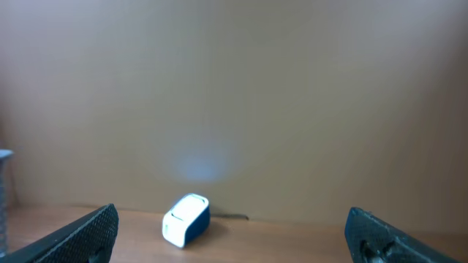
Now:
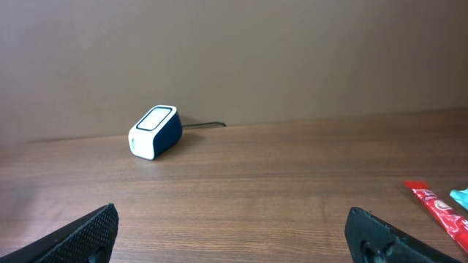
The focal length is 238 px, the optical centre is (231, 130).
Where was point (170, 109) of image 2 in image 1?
[202, 201]
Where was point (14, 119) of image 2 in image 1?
[65, 184]
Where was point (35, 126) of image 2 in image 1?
[80, 193]
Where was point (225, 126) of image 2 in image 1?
[248, 219]
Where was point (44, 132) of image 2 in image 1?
[86, 199]
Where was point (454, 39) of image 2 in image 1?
[457, 174]
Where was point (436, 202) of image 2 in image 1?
out of view
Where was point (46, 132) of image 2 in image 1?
[88, 199]
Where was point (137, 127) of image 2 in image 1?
[172, 214]
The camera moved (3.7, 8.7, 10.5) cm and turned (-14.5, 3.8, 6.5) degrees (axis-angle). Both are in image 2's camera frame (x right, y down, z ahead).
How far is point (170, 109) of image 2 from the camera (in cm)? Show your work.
Same point in image 1: (202, 201)
Lens distortion: small
Corrected for the turn = (202, 201) rotated by (14.5, -3.8, -6.5) degrees = (192, 143)
Disparity in y = 143 - 109 = 34 px
Pixels from centre = 143 - 130 = 13 px
Depth = (focal length · move down - pixels from centre · move ahead) / disparity = (238 · 8.7 - 13 · 10.5) / 34 = (2070.6 - 136.5) / 34 = 1934.1 / 34 = 56.9 cm
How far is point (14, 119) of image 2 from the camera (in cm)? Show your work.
Same point in image 1: (65, 184)
Lens distortion: small
Corrected for the turn = (65, 184) rotated by (14.5, -3.8, -6.5) degrees = (51, 144)
Disparity in x = 51 - 14 = 37 px
Pixels from centre = 51 - 231 = -180 px
Depth = (focal length · move right - pixels from centre · move ahead) / disparity = (238 · 3.7 - (-180) · 10.5) / 37 = (880.6 - (-1890)) / 37 = 2770.6 / 37 = 74.9 cm
